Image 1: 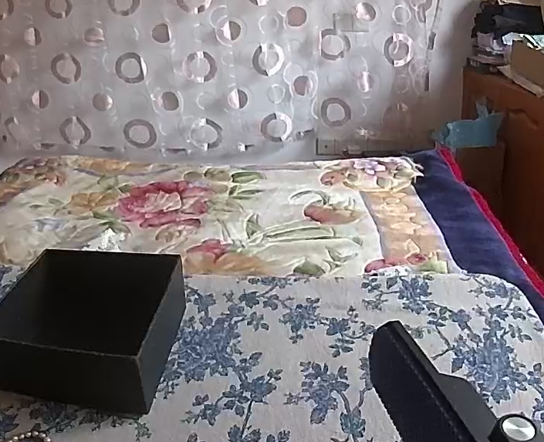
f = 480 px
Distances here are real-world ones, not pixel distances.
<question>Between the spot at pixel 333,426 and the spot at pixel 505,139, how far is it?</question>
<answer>184 cm</answer>
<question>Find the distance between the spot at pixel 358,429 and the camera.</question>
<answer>29 cm</answer>
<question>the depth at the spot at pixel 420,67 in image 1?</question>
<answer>209 cm</answer>
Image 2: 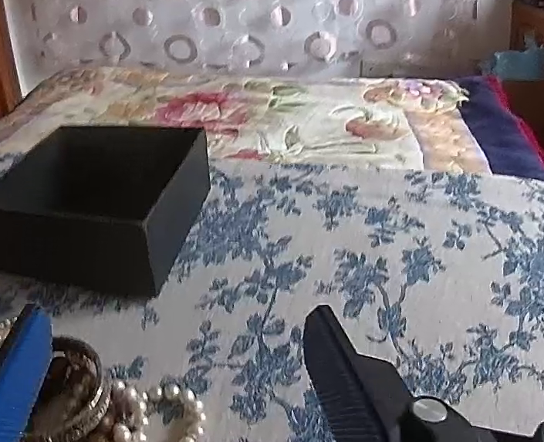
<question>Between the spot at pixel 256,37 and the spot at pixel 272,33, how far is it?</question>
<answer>8 cm</answer>
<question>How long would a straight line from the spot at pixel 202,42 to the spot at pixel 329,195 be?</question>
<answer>193 cm</answer>
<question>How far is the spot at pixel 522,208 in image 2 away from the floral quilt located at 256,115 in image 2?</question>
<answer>95 cm</answer>
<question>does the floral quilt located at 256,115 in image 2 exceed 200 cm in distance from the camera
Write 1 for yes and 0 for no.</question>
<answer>0</answer>
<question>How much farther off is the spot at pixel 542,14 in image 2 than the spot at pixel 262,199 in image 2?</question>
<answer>124 cm</answer>
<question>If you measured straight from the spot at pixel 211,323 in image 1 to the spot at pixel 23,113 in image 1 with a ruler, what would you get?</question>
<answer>217 cm</answer>
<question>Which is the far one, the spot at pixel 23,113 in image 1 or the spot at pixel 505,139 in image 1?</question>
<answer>the spot at pixel 23,113 in image 1</answer>
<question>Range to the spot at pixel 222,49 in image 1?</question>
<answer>205 cm</answer>
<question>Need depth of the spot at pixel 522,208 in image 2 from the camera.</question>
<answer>35 cm</answer>
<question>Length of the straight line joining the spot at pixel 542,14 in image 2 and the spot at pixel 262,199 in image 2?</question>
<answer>189 cm</answer>
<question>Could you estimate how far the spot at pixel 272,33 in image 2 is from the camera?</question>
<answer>205 cm</answer>
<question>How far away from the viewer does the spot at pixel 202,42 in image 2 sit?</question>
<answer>208 cm</answer>
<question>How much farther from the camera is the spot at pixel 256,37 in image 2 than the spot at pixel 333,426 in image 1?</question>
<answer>177 cm</answer>
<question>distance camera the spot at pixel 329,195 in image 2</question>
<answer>37 cm</answer>
